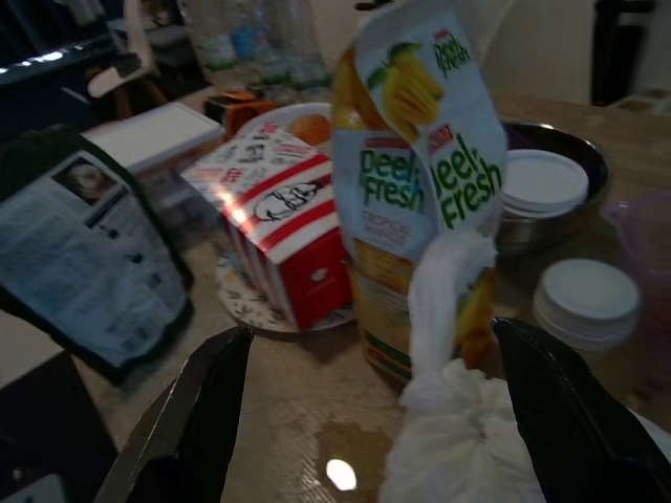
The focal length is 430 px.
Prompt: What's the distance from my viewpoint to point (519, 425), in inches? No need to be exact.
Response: Approximately 4 in.

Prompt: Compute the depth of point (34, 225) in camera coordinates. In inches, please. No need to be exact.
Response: About 11 in from the camera.

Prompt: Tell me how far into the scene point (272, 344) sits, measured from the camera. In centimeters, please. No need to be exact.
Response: It's 36 cm away.

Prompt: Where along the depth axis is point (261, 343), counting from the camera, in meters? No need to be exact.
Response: Maybe 0.36 m.

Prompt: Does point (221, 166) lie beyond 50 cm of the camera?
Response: nope

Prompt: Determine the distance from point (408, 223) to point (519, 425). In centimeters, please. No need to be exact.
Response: Around 13 cm.

